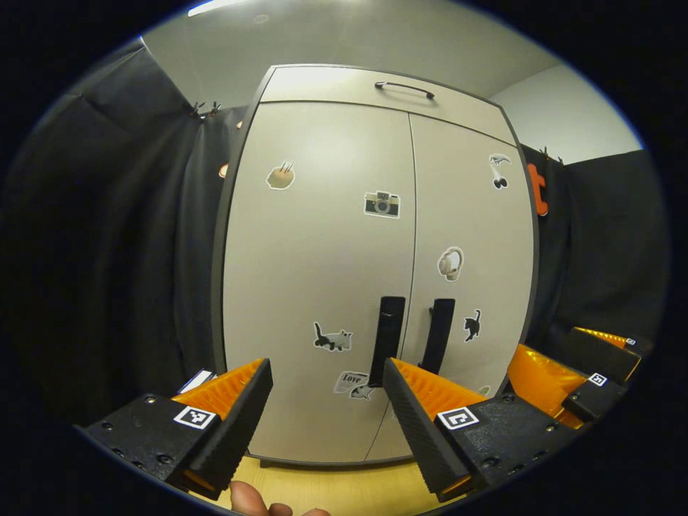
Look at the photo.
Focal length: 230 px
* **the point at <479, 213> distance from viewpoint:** 29.5 centimetres.
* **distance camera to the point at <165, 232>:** 60.0 centimetres.
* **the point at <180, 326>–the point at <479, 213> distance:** 94.0 centimetres.
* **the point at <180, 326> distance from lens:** 64.5 centimetres.
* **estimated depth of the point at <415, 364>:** 28.6 centimetres.
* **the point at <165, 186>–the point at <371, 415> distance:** 91.2 centimetres.
